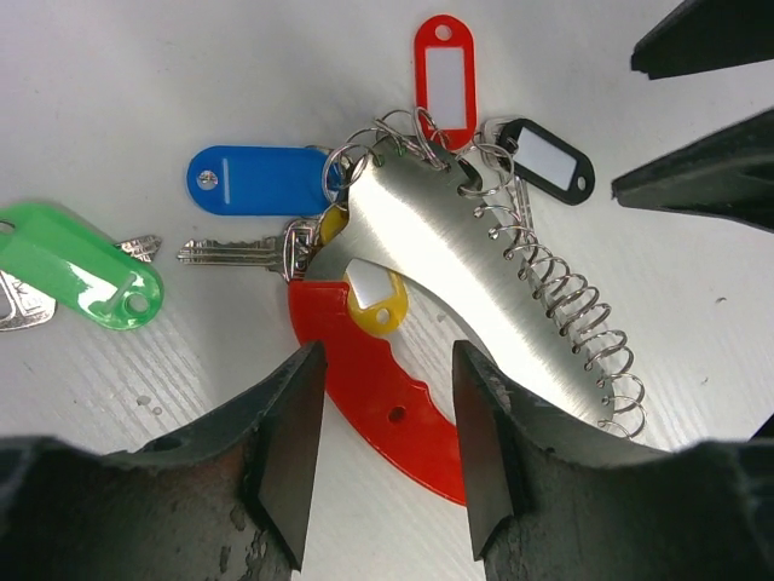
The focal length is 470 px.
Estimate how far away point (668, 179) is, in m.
0.116
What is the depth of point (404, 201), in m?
0.162
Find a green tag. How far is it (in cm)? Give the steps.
Pixel: (50, 251)
Opposite edges: (57, 300), (94, 233)
Span in the image = sqrt((94 - 57)^2 + (300 - 233)^2) = 77 px
Physical span: about 2.2 cm
Depth = focal length * physical span / span in the image = 470 * 2.2 / 77 = 13.4 cm
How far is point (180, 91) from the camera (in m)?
0.148
